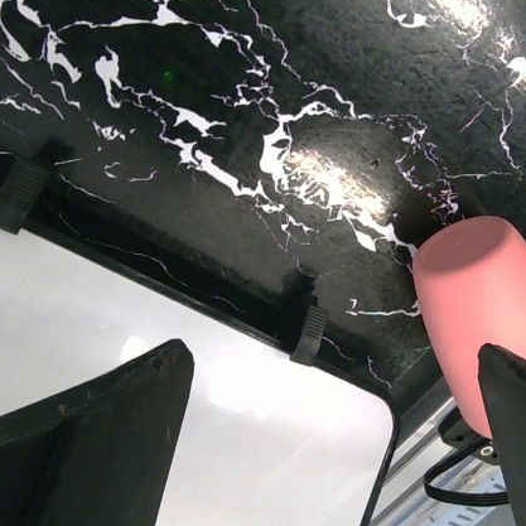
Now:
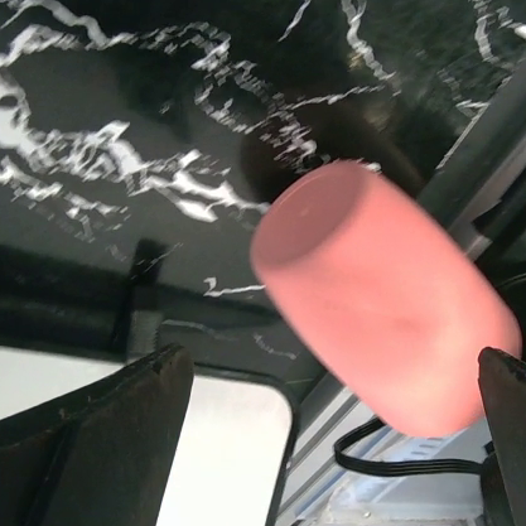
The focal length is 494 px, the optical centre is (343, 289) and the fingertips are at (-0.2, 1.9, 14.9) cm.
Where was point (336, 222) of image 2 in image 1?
[486, 250]
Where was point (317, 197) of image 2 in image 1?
[467, 235]
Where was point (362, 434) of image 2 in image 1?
[442, 469]
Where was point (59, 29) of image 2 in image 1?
[331, 105]
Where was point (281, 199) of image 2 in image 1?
[435, 237]
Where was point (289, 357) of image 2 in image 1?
[387, 384]
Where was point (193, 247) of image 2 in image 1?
[351, 271]
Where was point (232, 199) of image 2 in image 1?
[392, 237]
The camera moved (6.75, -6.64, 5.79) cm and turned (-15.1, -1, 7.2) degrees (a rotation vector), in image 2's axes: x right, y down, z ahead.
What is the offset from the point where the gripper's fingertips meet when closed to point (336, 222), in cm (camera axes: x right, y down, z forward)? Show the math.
In image 1: (486, 250)
Lens distortion: small
Corrected for the turn = (486, 250) rotated by (15.1, 1, -7.2) degrees = (490, 93)
Disparity in x = 490 - 336 = 154 px
Pixels from centre = 490 - 343 = 147 px
Depth = (focal length * move right - pixels from centre * move ahead) / disparity = (494 * 6.75 - 147 * 5.79) / 154 = (3334.5 - 851.13) / 154 = 2483.37 / 154 = 16.1 cm
Right of the camera = (x - centre x) * depth / focal length = (336 - 343) * 16.1 / 494 = -0.2 cm
Down from the camera = (y - centre y) * depth / focal length = (222 - 289) * 16.1 / 494 = -2.2 cm
From the fingertips = (right, down, depth) - fingertips = (-0.2, -2.2, 16.1) - (-0.2, 1.9, 14.9) = (0.0, -4.1, 1.2) cm
Between the fingers? no
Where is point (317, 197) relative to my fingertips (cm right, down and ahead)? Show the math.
In image 1: (467, 235)
Lens distortion: small
Corrected for the turn = (467, 235) rotated by (15.1, 1, -7.2) degrees = (469, 78)
Disparity in x = 469 - 317 = 152 px
Pixels from centre = 469 - 343 = 126 px
Depth = (focal length * move right - pixels from centre * move ahead) / disparity = (494 * 6.75 - 126 * 5.79) / 152 = (3334.5 - 729.54) / 152 = 2604.96 / 152 = 17.1 cm
Right of the camera = (x - centre x) * depth / focal length = (317 - 343) * 17.1 / 494 = -0.9 cm
Down from the camera = (y - centre y) * depth / focal length = (197 - 289) * 17.1 / 494 = -3.2 cm
From the fingertips = (right, down, depth) - fingertips = (-0.9, -3.2, 17.1) - (-0.2, 1.9, 14.9) = (-0.7, -5.1, 2.2) cm
Between the fingers? no
